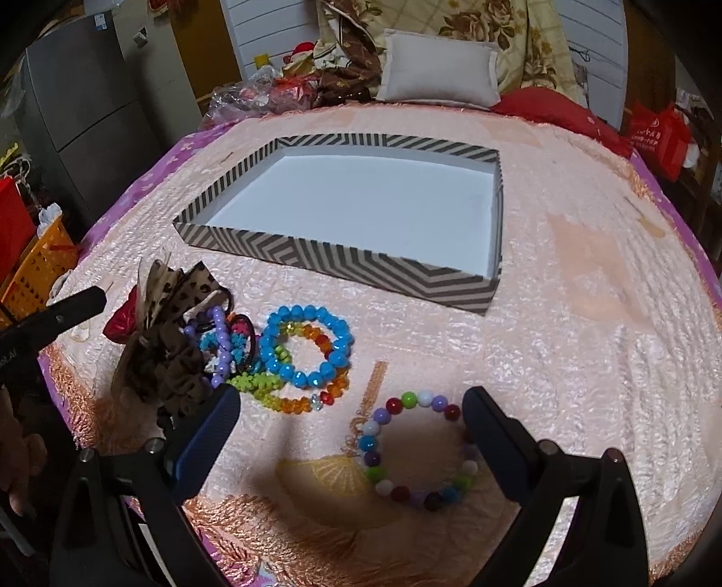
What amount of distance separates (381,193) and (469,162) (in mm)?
127

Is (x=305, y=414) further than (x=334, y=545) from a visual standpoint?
Yes

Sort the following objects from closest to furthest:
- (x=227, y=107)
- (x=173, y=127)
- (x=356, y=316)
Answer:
(x=356, y=316) < (x=227, y=107) < (x=173, y=127)

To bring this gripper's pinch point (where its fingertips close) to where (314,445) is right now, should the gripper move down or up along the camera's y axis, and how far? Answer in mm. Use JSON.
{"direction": "down", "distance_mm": 42}

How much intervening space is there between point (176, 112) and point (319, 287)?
177.1 centimetres

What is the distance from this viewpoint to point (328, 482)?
0.131m

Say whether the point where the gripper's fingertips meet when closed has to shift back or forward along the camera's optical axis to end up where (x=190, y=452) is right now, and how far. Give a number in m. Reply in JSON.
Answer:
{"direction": "back", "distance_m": 0.065}

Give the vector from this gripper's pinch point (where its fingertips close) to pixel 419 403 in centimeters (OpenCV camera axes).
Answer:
(4.0, 1.8, 2.0)

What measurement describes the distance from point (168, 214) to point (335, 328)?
387 mm

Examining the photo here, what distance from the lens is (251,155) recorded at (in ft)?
1.118

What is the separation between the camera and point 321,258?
0.661ft

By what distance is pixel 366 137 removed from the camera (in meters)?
0.321

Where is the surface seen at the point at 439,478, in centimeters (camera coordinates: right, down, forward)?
(4.9, 9.1, 12.3)

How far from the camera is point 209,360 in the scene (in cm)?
17.6

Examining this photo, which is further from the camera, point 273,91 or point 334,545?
point 273,91

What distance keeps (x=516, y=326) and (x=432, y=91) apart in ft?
2.818

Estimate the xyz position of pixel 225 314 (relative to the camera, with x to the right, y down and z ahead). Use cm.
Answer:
(-10.0, 0.4, 21.0)

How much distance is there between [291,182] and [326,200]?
0.265ft

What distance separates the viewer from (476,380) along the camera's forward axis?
5.99 inches

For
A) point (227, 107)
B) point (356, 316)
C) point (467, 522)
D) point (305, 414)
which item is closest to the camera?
point (467, 522)

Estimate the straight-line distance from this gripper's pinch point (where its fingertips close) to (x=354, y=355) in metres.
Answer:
0.048

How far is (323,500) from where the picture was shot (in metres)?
0.124

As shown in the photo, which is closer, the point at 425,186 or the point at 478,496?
the point at 478,496

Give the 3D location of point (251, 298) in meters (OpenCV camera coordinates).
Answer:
(-0.081, -0.008, 0.220)

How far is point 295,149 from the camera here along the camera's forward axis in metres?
0.376

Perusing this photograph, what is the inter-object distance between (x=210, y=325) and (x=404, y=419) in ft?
0.530

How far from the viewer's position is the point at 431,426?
0.142m
